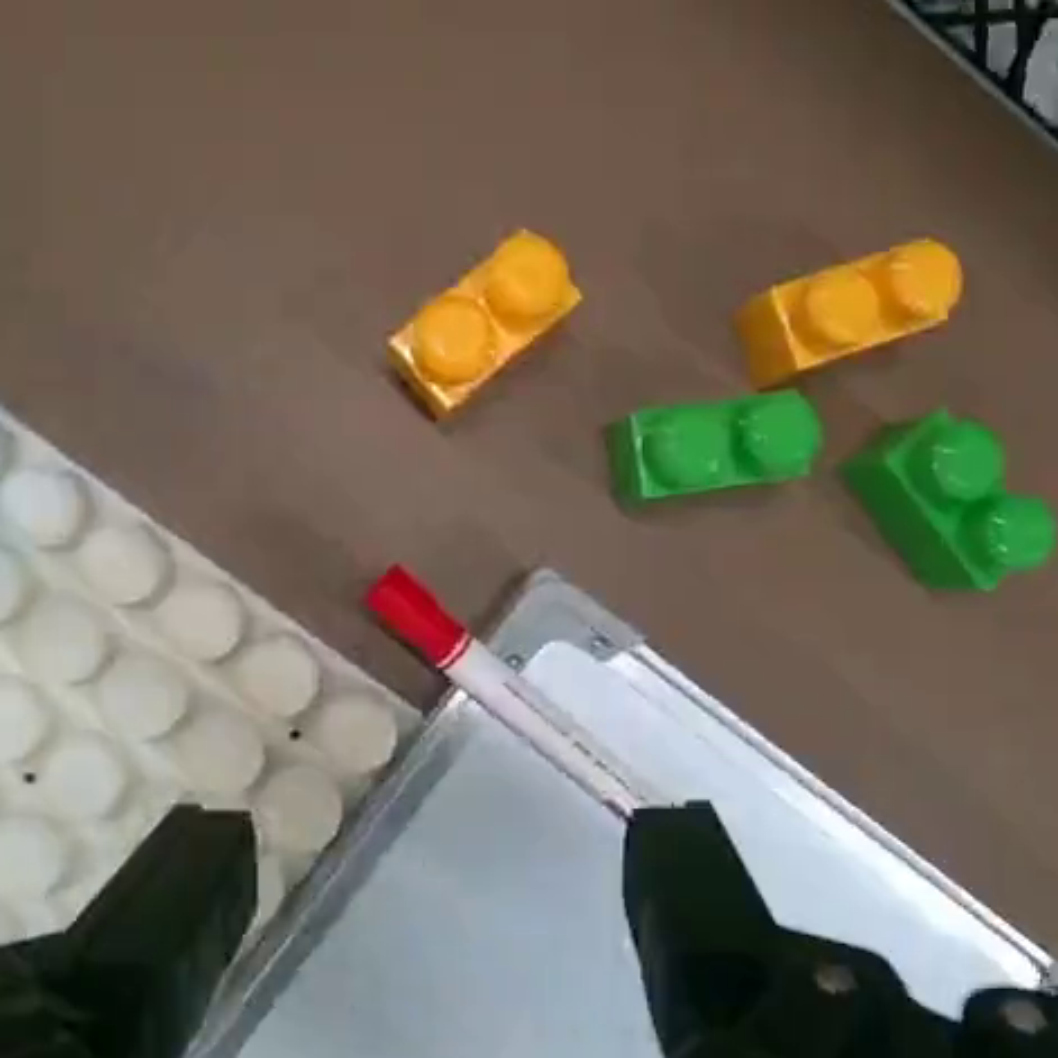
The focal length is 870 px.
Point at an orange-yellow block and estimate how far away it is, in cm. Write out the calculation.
Pixel: (816, 320)
Edge pixels: (836, 268), (865, 348)
Span in pixels = sqrt((865 - 836)^2 + (348 - 268)^2) = 85 px
True span ≈ 3.0 cm
Distance = focal length * true span / span in pixels = 870 * 3.0 / 85 = 30.7 cm
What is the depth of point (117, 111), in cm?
31.6
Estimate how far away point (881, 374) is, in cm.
34.8
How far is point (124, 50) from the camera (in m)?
0.317
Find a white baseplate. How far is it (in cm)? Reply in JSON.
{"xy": [81, 679], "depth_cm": 27.8}
